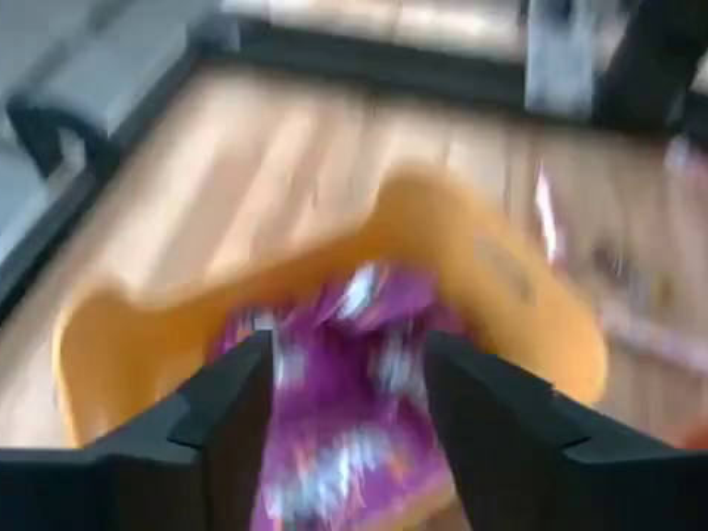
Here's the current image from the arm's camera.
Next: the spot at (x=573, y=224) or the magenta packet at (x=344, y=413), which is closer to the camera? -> the magenta packet at (x=344, y=413)
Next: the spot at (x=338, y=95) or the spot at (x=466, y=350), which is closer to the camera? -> the spot at (x=466, y=350)
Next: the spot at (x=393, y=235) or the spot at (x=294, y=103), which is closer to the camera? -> the spot at (x=393, y=235)
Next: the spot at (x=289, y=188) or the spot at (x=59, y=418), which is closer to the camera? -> the spot at (x=59, y=418)
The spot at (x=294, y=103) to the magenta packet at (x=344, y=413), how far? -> ~28.9 cm
